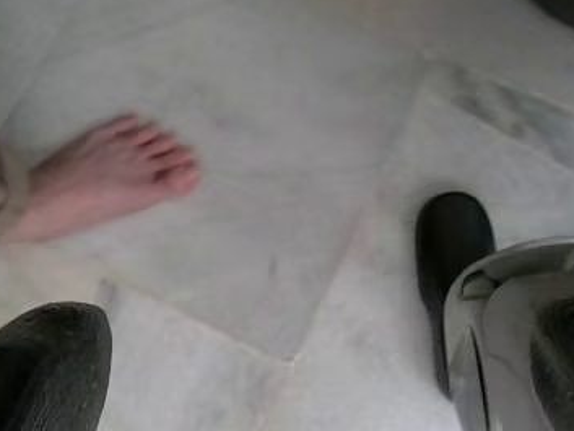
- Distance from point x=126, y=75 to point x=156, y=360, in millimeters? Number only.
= 283
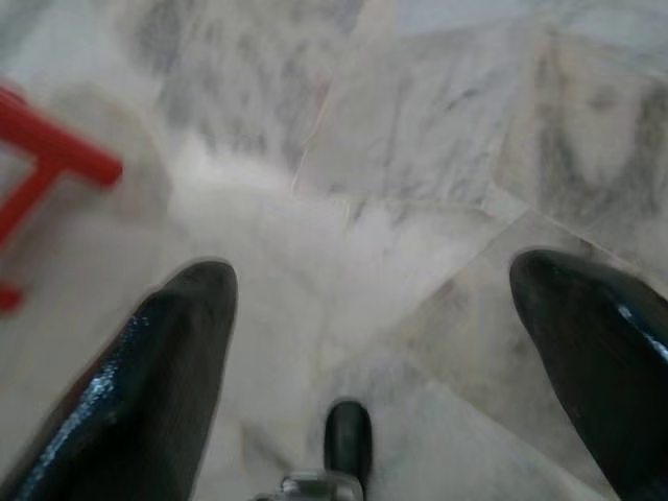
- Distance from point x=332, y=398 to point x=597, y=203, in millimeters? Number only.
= 531
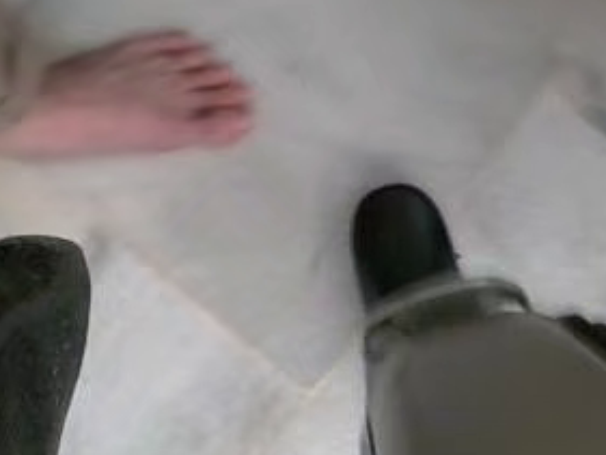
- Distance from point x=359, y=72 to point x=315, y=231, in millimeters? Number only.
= 124
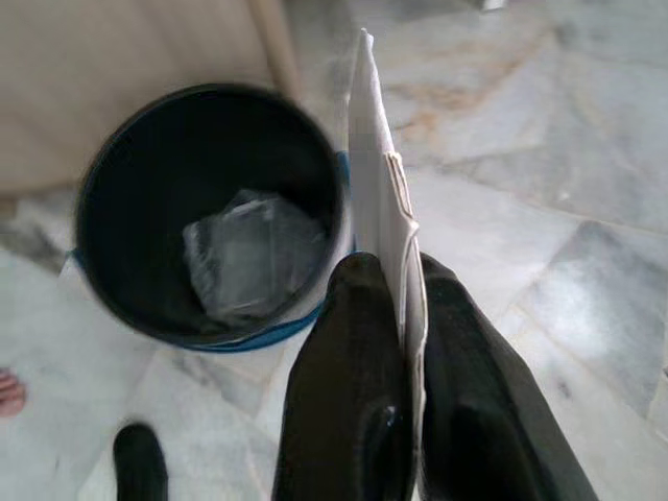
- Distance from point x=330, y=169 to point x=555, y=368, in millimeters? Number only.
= 475
